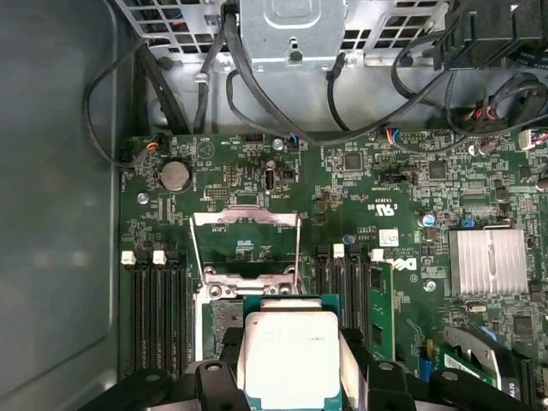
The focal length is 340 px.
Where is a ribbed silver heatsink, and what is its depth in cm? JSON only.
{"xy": [488, 257], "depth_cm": 21.9}
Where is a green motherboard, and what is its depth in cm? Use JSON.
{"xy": [364, 197], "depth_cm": 23.3}
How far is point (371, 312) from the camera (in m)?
0.218
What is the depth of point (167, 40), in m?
0.231
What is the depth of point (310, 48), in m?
0.157
